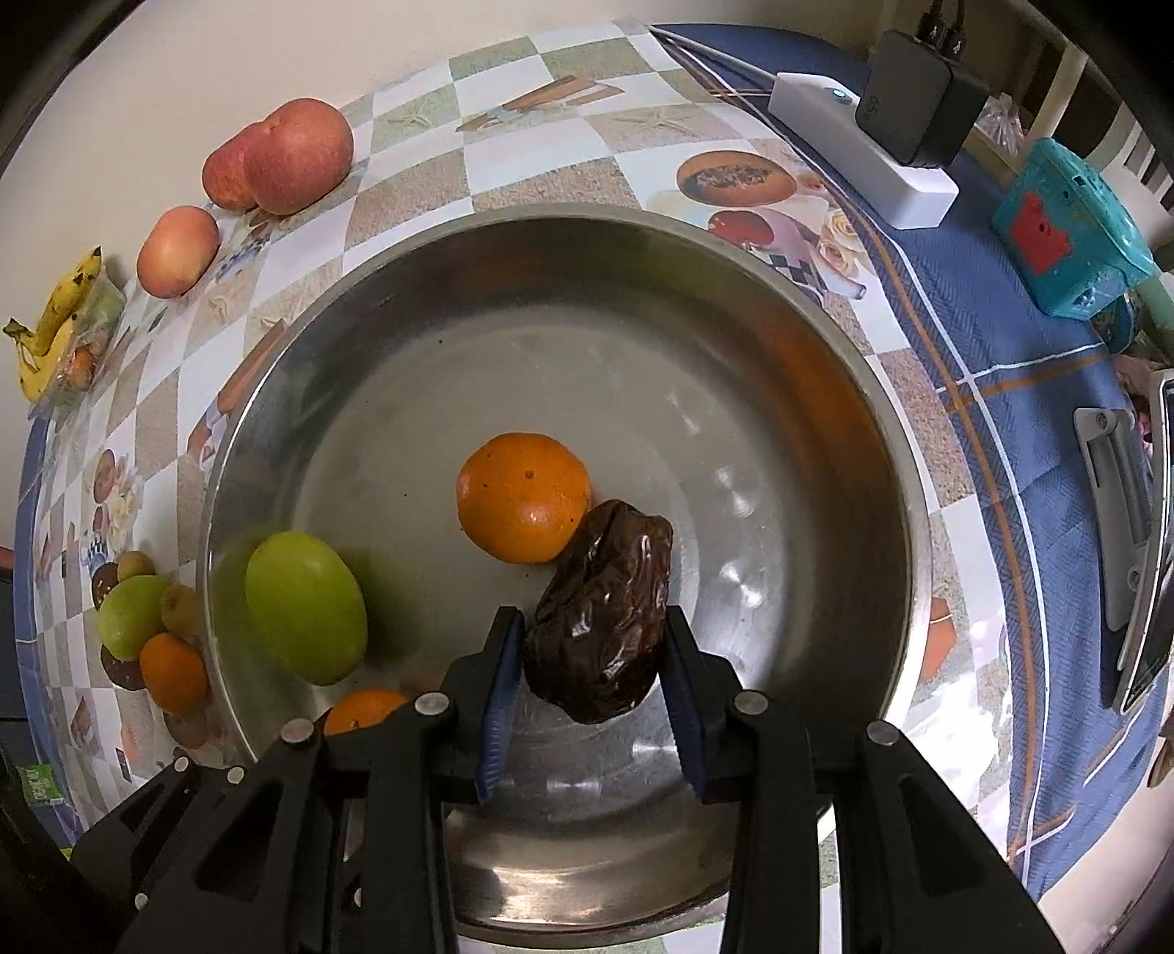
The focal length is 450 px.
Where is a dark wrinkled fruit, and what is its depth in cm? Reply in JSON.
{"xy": [602, 609], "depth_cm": 10.0}
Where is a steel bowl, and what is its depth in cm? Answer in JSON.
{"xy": [866, 410], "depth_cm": 10.2}
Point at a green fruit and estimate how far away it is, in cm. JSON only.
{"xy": [304, 605], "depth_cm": 11.0}
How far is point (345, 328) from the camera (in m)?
0.140
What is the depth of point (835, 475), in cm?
11.5
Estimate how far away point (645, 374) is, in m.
0.143
